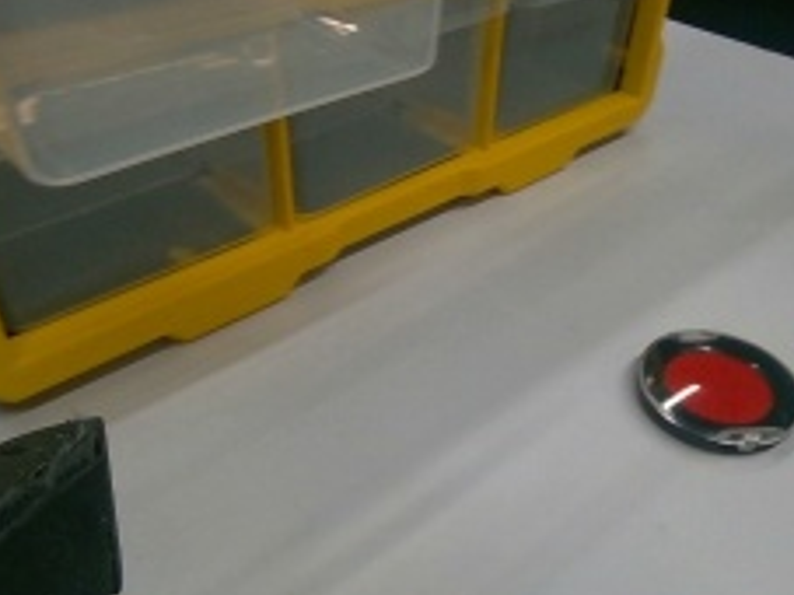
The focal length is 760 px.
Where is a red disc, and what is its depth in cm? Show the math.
Location: (732, 400)
Endpoints: (662, 369), (772, 405)
Size in pixels = √((772 − 662)² + (405 − 369)²) = 116 px
Physical size ≈ 4.2 cm
Depth = focal length × physical size / size in pixels = 760 × 4.2 / 116 = 27.5 cm
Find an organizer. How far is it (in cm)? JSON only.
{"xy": [57, 274], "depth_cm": 26.8}
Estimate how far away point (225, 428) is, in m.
0.28
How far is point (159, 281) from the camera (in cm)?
29.4
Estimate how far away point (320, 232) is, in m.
0.33
